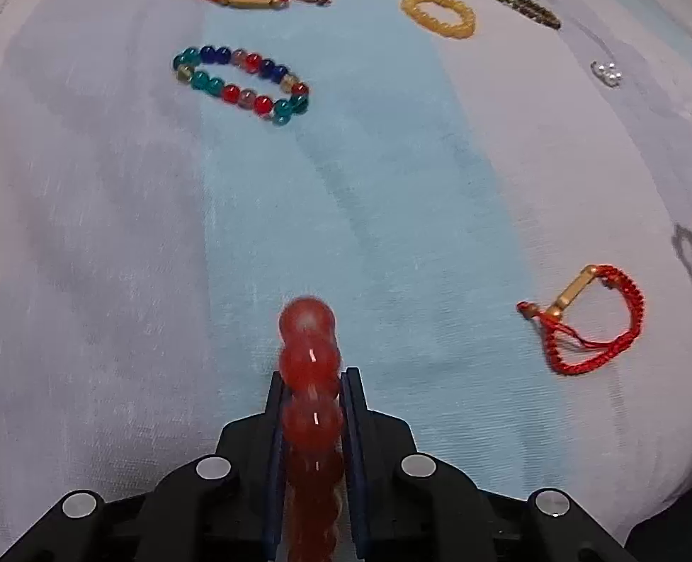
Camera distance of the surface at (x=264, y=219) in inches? Approximately 6.9 inches.
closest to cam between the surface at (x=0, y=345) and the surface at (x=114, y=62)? It looks like the surface at (x=0, y=345) is nearer.
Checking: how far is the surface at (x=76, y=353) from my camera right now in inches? Maybe 5.4 inches.
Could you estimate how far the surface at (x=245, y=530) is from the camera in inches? Around 2.5 inches.
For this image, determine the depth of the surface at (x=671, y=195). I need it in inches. That's 9.7 inches.
